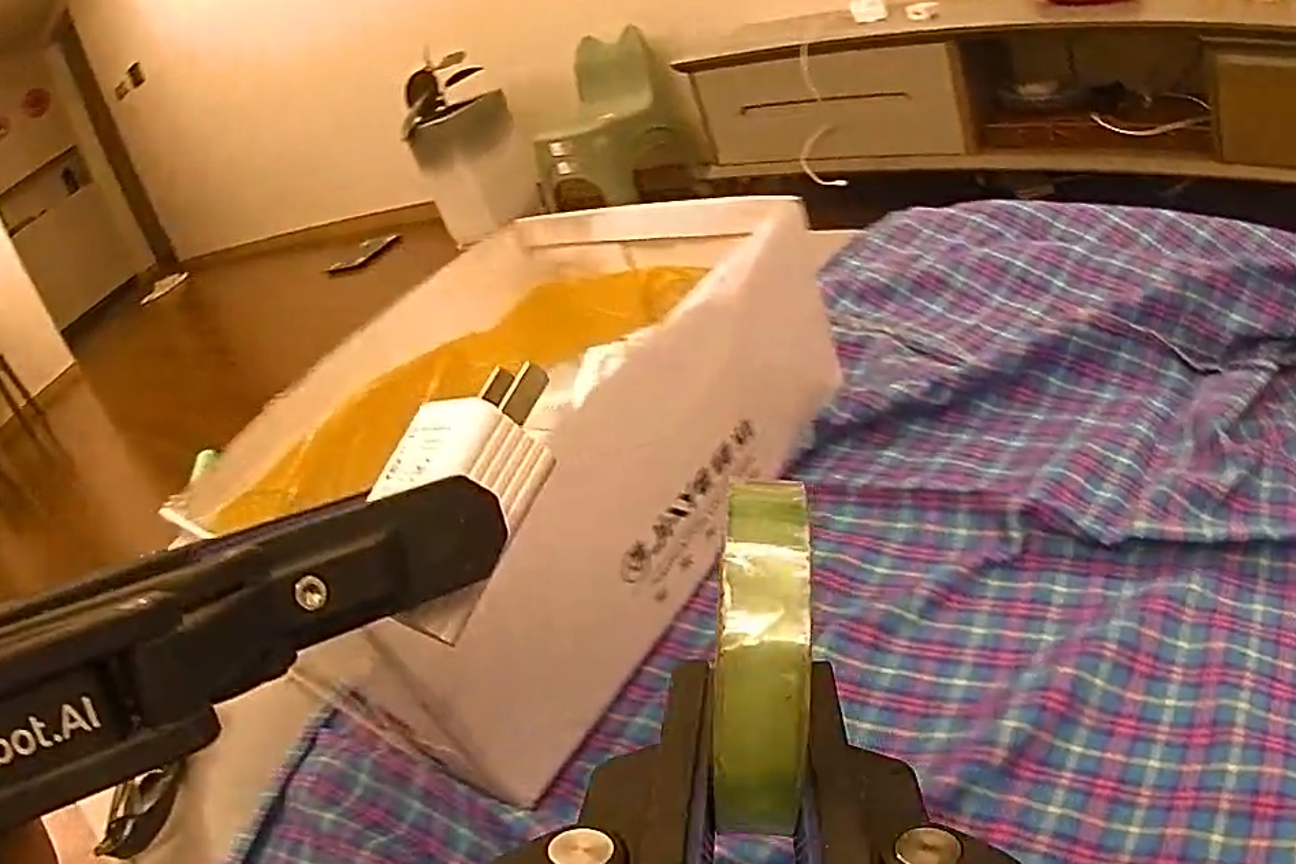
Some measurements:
Which way the white box at <721, 388> moves to reach the white charger, left or right in the image: left.
the depth move for the green tape roll to reach the plaid cloth at <1222, 562>, relative to the camera, is farther
Compared with the green tape roll, the white charger is, in distance from the camera, farther.
Centring the plaid cloth at <1222, 562> horizontally in the photo means moving it to the left.
Since the green tape roll won't move, the white charger must go to the right in the image to meet it.
the green tape roll is the destination; in depth from the camera, the white box at <721, 388> goes closer
The green tape roll is the target; the vertical direction the white box at <721, 388> needs to travel in the image is down.
